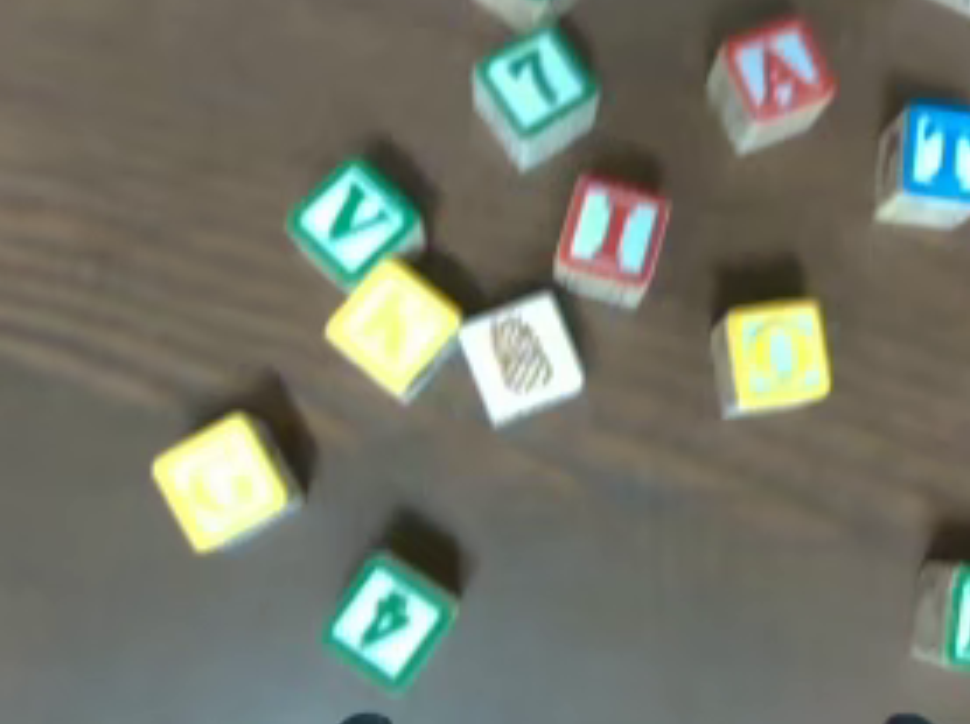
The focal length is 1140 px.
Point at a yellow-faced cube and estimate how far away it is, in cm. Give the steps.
Location: (768, 341)
Edges: (715, 366), (825, 348)
Size in the image = √((825 − 715)² + (366 − 348)²) = 111 px
Physical size ≈ 3.5 cm
Distance = focal length × physical size ÷ size in the image = 1140 × 3.5 ÷ 111 = 35.9 cm
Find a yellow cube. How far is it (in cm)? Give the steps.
Location: (393, 327)
Edges: (361, 370), (432, 287)
Size in the image = √((432 − 361)² + (370 − 287)²) = 109 px
Physical size ≈ 3.2 cm
Distance = focal length × physical size ÷ size in the image = 1140 × 3.2 ÷ 109 = 33.5 cm
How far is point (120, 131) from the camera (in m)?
0.372
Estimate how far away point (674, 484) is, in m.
0.375
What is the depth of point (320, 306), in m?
0.371
